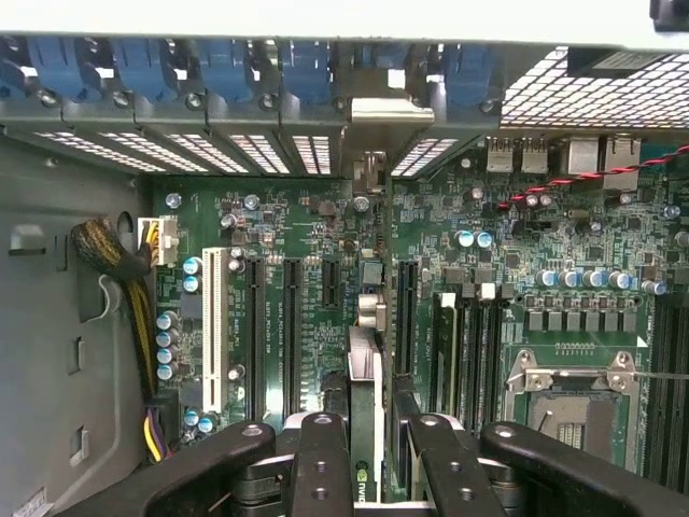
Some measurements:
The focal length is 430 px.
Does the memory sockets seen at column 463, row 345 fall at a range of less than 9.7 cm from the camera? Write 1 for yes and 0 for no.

0

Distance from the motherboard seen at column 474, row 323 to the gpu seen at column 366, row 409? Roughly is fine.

12 cm

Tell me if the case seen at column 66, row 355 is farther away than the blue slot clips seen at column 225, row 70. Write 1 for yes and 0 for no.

1

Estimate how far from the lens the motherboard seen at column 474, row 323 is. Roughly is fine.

23 cm

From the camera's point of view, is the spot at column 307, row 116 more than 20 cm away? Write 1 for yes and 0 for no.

0

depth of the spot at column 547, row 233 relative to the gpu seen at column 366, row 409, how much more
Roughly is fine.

10 cm

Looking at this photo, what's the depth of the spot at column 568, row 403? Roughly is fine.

24 cm

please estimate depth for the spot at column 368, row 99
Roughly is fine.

12 cm

